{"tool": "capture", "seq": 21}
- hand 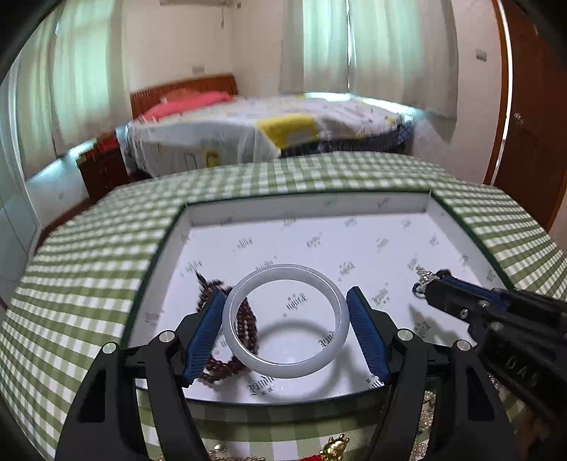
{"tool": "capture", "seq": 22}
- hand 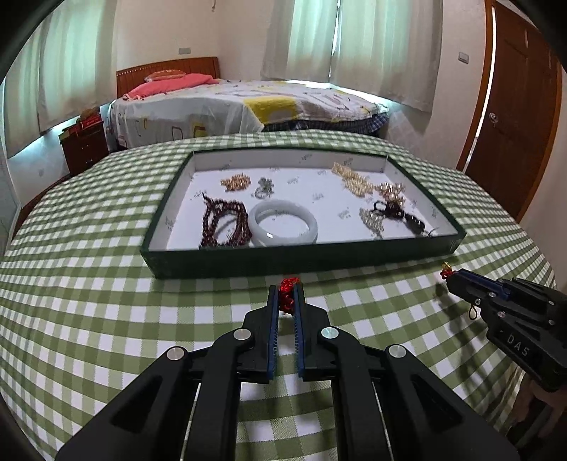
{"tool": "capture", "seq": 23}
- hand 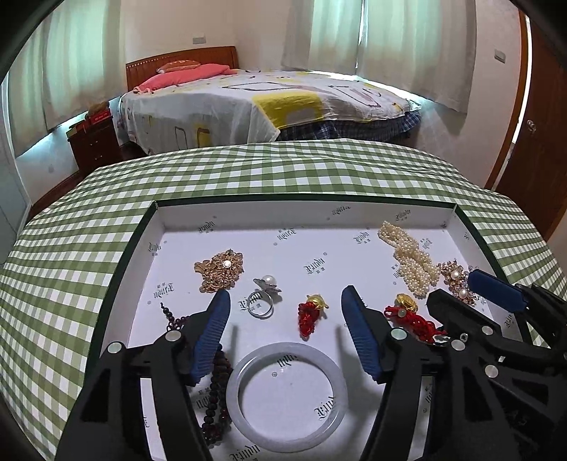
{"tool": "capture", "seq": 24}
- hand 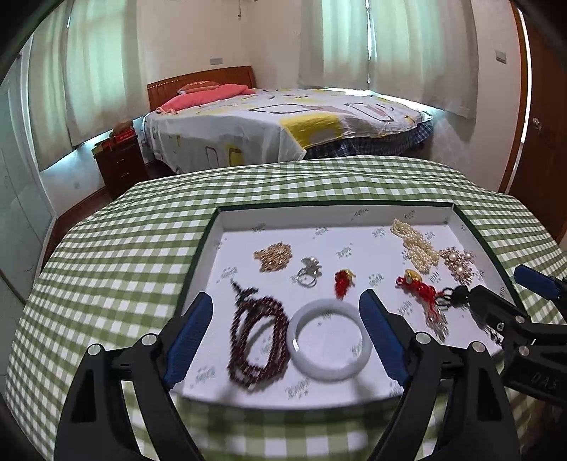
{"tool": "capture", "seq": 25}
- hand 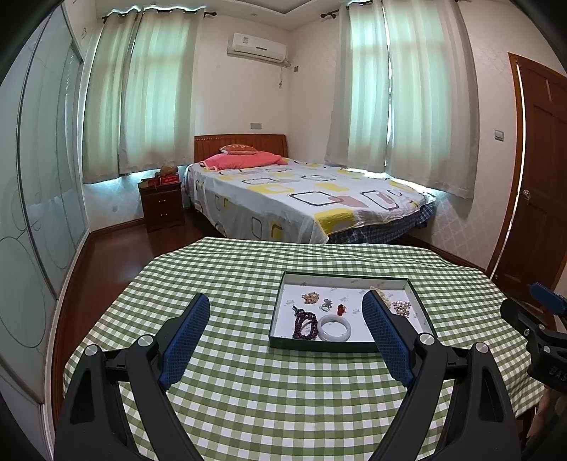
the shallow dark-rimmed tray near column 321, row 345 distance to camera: 0.34 metres
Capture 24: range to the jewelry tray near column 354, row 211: 0.26 metres
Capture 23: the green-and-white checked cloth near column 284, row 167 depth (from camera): 0.28 metres
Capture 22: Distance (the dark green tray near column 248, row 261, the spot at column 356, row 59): 1.89 metres
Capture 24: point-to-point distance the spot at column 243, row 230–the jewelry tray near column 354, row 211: 0.14 metres
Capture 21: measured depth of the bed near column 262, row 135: 0.48 metres
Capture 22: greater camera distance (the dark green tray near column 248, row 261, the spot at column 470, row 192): the spot at column 470, row 192
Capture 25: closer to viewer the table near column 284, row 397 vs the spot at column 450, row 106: the table near column 284, row 397
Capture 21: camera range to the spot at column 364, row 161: 0.46 metres
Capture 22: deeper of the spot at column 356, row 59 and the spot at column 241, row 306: the spot at column 356, row 59
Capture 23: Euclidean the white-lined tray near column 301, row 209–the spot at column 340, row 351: 0.12 metres
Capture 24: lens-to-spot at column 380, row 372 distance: 0.13 metres
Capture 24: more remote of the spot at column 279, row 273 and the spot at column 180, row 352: the spot at column 279, row 273
